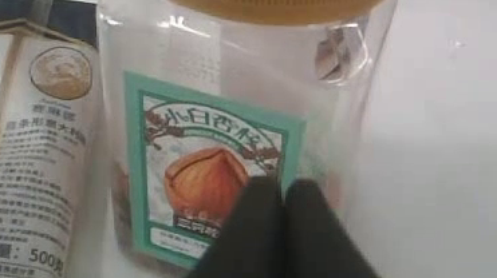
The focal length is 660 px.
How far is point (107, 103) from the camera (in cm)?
22.3
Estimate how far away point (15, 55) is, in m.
0.344
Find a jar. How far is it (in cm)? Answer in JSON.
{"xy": [245, 12], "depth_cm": 17.8}
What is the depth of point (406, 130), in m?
0.374
